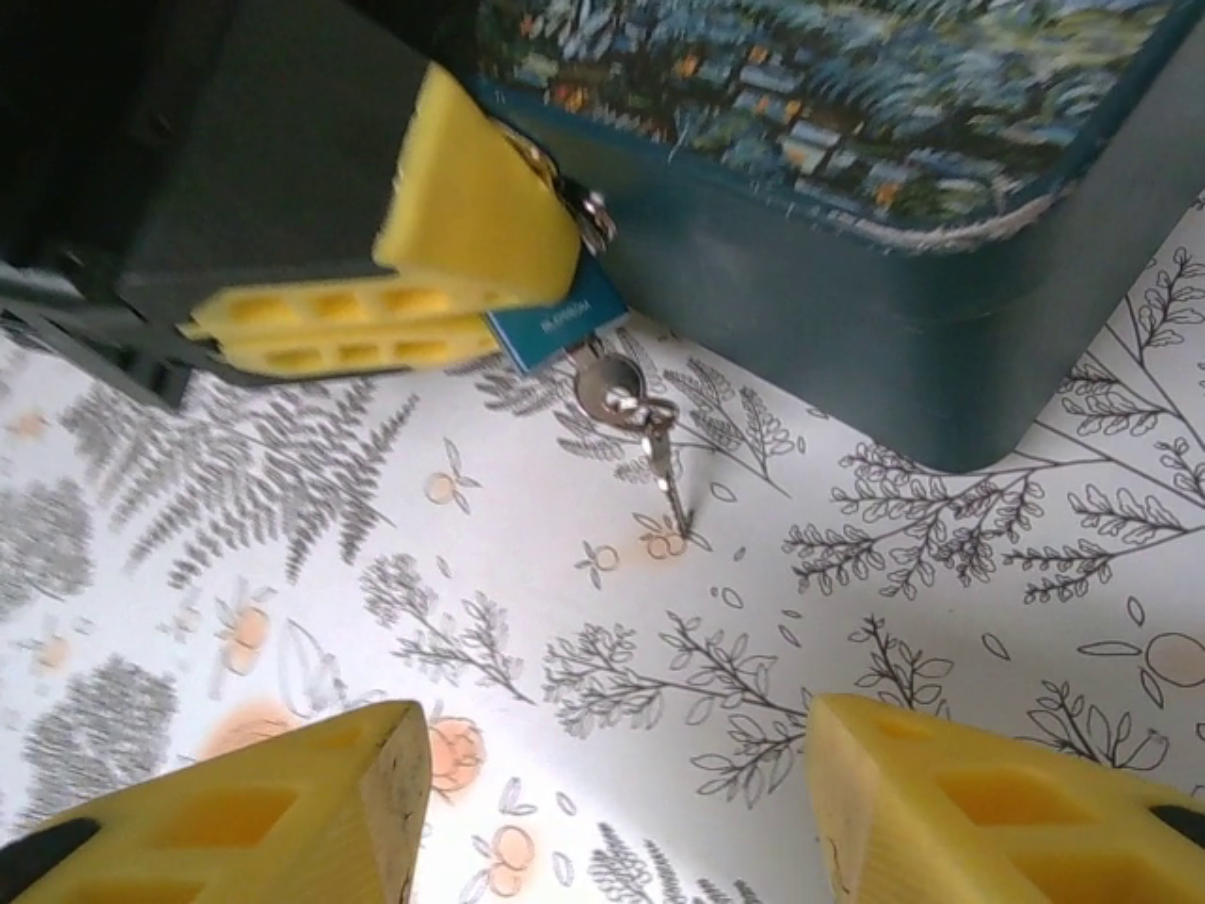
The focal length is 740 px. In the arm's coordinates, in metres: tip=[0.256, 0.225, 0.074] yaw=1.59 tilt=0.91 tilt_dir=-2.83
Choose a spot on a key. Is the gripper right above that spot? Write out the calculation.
Key: at (658, 452)
Where the gripper would land: (726, 746)
Offset right in the image ≈ -0.007 m
Offset up in the image ≈ 0.059 m
Image right, in the arm's axes = (cos(yaw), sin(yaw)) = (cos(1.59), sin(1.59)) = (-0.019, 1.000)
Image up, in the arm's axes = (-sin(yaw), cos(yaw)) = (-1.000, -0.019)
Move = offset right * image right + offset up * image up = -0.007 * (-0.019, 1.000) + 0.059 * (-1.000, -0.019) = (-0.059, -0.008) m
New position = tip + move = (0.256, 0.225) + (-0.059, -0.008) = (0.197, 0.217) m
Distance to move = sqrt((-0.059)^2 + (-0.008)^2) = 0.060 m
Lined up (within 0.02 m)? 0.060 >= 0.02, so no
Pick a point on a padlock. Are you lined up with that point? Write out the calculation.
Padlock: at (558, 322)
Where the gripper would land: (726, 746)
Offset right in the image ≈ -0.015 m
Offset up in the image ≈ 0.072 m
Image right, in the arm's axes = (cos(yaw), sin(yaw)) = (cos(1.59), sin(1.59)) = (-0.019, 1.000)
Image up, in the arm's axes = (-sin(yaw), cos(yaw)) = (-1.000, -0.019)
Move = offset right * image right + offset up * image up = -0.015 * (-0.019, 1.000) + 0.072 * (-1.000, -0.019) = (-0.072, -0.016) m
New position = tip + move = (0.256, 0.225) + (-0.072, -0.016) = (0.184, 0.209) m
Distance to move = sqrt((-0.072)^2 + (-0.016)^2) = 0.074 m
Lined up (within 0.02 m)? 0.074 >= 0.02, so no
